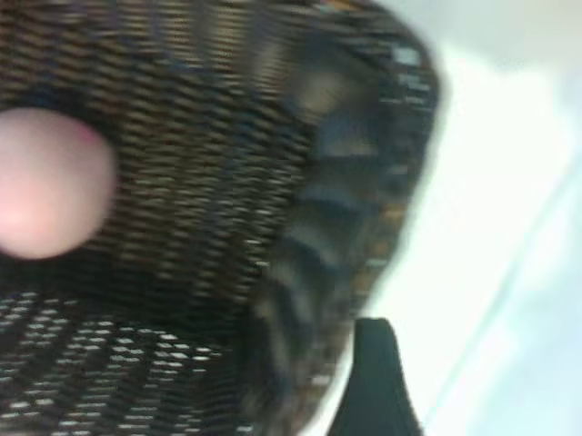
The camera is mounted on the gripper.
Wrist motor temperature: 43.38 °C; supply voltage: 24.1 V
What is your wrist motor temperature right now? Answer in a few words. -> 43.38 °C
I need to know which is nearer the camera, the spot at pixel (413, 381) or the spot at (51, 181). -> the spot at (51, 181)
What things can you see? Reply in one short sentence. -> I can see a dark mesh basket, a rounded pink object, a black finger-like tip and a pale surface.
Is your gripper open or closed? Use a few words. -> Can't tell from this view.
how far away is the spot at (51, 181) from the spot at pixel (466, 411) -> 25.6 centimetres
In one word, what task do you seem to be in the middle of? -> Picking
